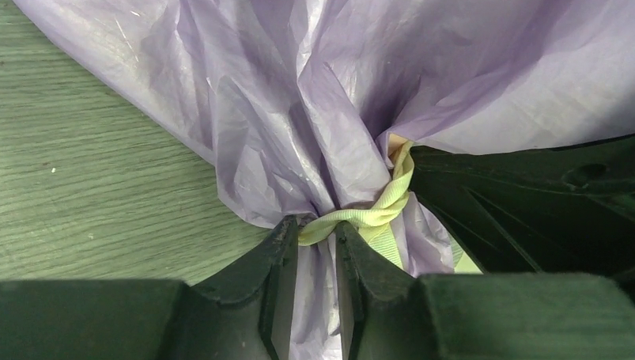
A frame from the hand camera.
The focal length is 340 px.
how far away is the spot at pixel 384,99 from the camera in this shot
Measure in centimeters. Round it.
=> ~15cm.
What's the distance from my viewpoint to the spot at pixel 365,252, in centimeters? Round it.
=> ~10cm.
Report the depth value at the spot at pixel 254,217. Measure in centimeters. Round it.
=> ~16cm.
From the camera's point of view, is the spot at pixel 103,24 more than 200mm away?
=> No.
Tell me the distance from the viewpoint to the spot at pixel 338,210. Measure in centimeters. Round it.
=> ~14cm.
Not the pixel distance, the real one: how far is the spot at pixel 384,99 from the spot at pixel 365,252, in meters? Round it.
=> ~0.08m.
